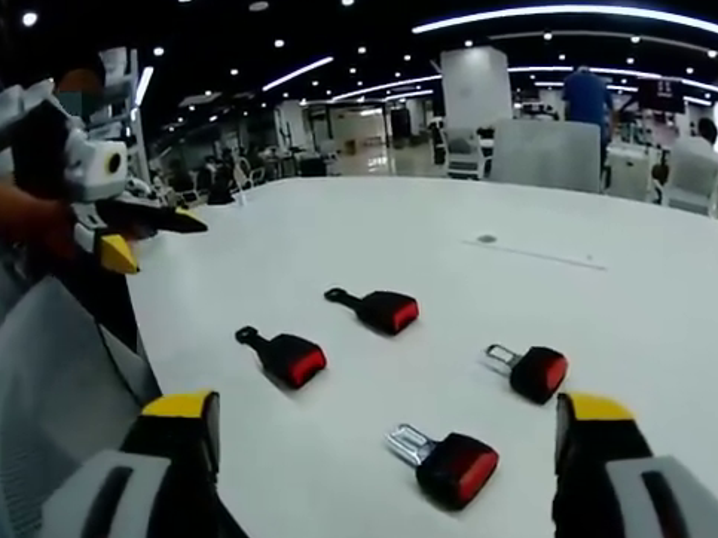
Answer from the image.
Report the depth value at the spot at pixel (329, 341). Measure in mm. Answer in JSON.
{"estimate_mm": 380}
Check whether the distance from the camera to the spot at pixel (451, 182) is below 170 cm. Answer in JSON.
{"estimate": true}
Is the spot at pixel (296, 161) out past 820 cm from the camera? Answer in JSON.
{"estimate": false}
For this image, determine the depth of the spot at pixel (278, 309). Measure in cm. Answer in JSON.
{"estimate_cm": 46.5}
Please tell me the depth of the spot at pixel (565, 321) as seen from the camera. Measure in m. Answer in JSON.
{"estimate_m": 0.330}
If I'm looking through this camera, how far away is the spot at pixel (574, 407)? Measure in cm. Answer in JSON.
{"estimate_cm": 8.0}
